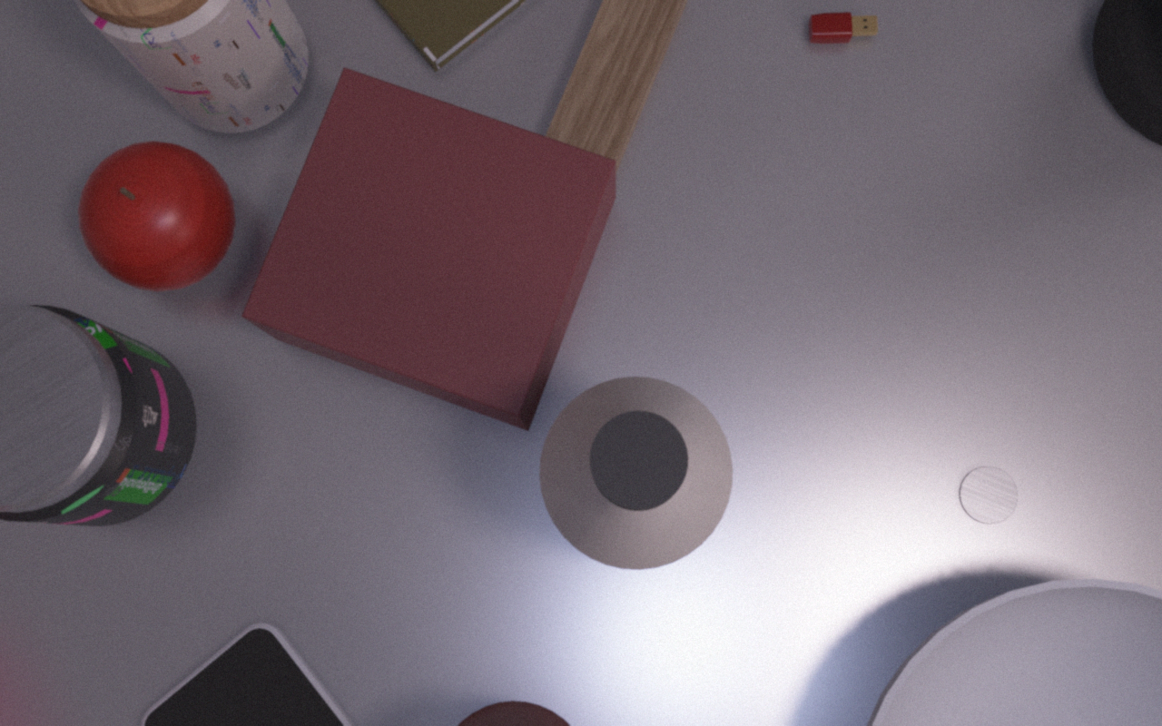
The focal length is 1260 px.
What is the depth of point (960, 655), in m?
0.524
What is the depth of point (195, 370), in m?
0.576
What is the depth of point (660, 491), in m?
0.381
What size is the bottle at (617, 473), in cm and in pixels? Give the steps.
True size ≈ 6.6 cm
Edges: (539, 473), (732, 473)
Size in the image = 732 − 539 = 193 px
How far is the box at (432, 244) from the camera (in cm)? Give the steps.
True size ≈ 11.8 cm
Edges: (384, 378), (480, 114)
Size in the image = √((480 − 384)² + (378 − 114)²) = 281 px
Distance from the camera = focal length × true size / size in the image = 1260 × 11.8 / 281 = 52.9 cm
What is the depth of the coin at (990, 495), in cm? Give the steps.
True size ≈ 2.5 cm
Edges: (959, 495), (1017, 495)
Size in the image = 1017 − 959 = 58 px
Distance from the camera = focal length × true size / size in the image = 1260 × 2.5 / 58 = 54.3 cm
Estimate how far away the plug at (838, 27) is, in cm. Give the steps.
True size ≈ 3.2 cm
Edges: (808, 29), (876, 26)
Size in the image = √((876 − 808)² + (29 − 26)²) = 68 px
Distance from the camera = focal length × true size / size in the image = 1260 × 3.2 / 68 = 59.3 cm
